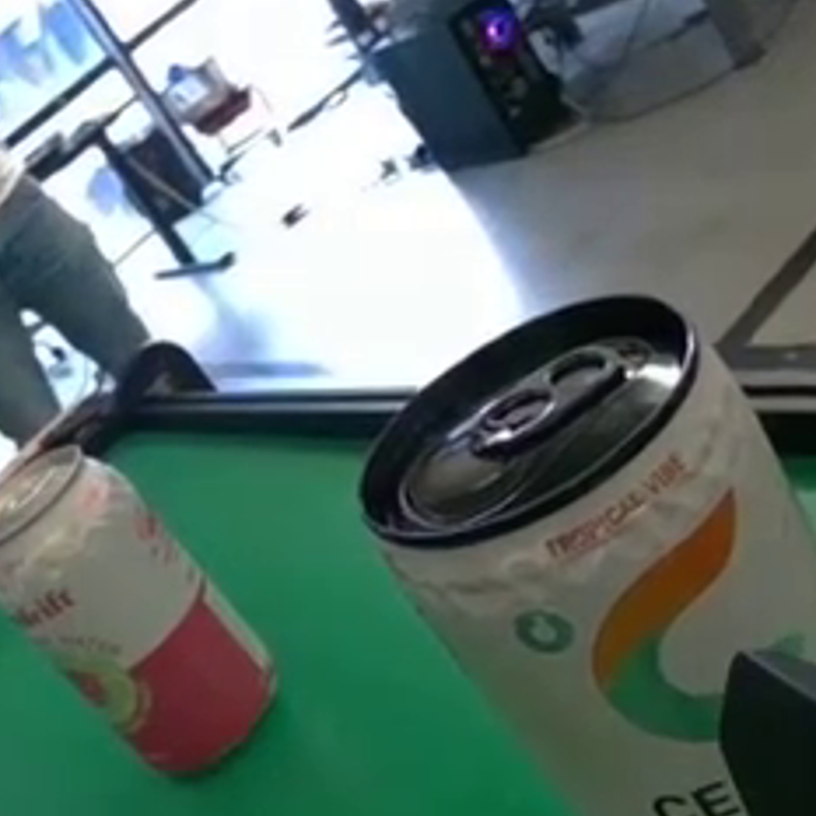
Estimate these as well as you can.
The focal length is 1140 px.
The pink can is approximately 6 cm in width.
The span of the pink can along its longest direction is 14 cm.
